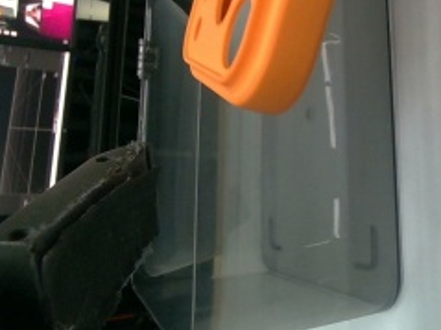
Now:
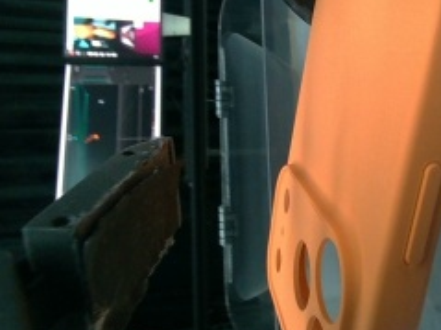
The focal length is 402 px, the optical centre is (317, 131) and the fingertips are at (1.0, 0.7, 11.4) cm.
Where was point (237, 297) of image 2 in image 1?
[143, 274]
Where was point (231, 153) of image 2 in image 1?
[150, 116]
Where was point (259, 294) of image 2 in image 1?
[166, 272]
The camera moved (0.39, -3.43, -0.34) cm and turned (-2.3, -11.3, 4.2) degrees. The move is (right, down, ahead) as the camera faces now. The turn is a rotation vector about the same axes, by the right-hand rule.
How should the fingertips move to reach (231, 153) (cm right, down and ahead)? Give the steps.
Match in image 1: (150, 116)
Lens distortion: small
Corrected for the turn = (150, 116) rotated by (2.3, 11.3, -4.2) degrees = (236, 110)
Parallax in y = 110 - 153 = -43 px
Pixels from centre = 110 - 131 = -21 px
Depth = (focal length · move down - pixels from centre · move ahead) / parallax = (402 · (-3.43) - (-21) · (-0.34)) / (-43) = (-1378.86 - 7.14) / (-43) = -1386 / (-43) = 32.2 cm
Right of the camera = (x - centre x) · depth / focal length = (231 - 317) · 32.2 / 402 = -6.9 cm
Down from the camera = (y - centre y) · depth / focal length = (153 - 131) · 32.2 / 402 = 1.8 cm
Offset = (right, down, depth) - fingertips = (-6.9, 1.8, 32.2) - (1.0, 0.7, 11.4) = (-7.9, 1.1, 20.8) cm
Would closing now pinch that exact spot? no
